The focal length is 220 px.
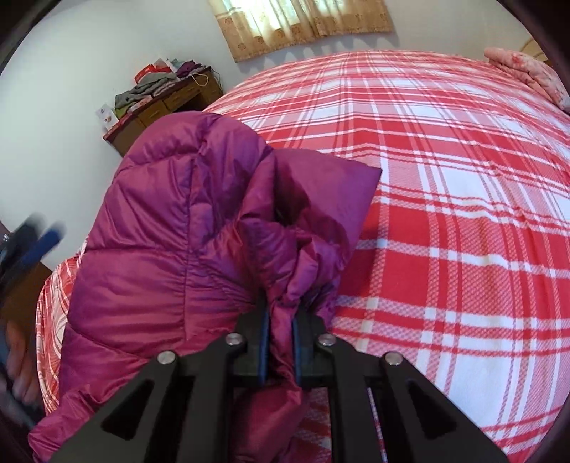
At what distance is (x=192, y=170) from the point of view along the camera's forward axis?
12.0 centimetres

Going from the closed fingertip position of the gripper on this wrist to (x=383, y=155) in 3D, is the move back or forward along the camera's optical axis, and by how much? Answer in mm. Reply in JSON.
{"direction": "forward", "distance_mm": 76}

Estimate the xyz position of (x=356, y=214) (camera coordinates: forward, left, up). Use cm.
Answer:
(11.1, -4.3, 1.6)

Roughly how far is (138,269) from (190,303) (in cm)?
4.1

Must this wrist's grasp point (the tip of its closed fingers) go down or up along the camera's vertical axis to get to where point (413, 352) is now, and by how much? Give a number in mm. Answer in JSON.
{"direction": "down", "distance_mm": 28}

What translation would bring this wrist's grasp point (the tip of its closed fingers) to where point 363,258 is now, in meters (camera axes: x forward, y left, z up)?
(0.019, -0.061, 0.026)

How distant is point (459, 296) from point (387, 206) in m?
0.095

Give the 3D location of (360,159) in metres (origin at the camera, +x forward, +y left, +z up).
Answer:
(0.214, -0.091, 0.091)

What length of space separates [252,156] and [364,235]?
0.331 ft

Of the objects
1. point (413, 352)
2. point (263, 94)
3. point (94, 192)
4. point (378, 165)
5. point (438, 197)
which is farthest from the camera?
point (94, 192)

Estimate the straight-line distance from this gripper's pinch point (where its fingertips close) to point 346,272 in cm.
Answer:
5.3

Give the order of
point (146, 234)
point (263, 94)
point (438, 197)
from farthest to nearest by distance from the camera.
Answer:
point (263, 94), point (438, 197), point (146, 234)

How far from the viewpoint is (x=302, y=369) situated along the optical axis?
0.217 ft

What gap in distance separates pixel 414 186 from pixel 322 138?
0.489 ft

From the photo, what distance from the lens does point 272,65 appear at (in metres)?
1.697

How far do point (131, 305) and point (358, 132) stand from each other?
303 mm

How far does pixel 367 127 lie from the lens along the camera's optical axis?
0.822 ft

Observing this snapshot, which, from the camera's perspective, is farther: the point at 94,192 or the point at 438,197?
the point at 94,192

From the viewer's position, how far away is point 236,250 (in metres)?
0.117

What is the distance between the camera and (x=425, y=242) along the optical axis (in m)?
0.136

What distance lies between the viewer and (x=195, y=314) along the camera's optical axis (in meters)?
0.109

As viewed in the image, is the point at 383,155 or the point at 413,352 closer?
the point at 413,352

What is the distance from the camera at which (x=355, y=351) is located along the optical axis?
2.69 inches

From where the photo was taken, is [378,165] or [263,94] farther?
[263,94]

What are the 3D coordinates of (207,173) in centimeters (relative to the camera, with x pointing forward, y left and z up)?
(12.2, 4.2, 4.2)

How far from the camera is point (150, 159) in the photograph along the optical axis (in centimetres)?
12.7

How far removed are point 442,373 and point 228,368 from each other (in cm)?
11.9
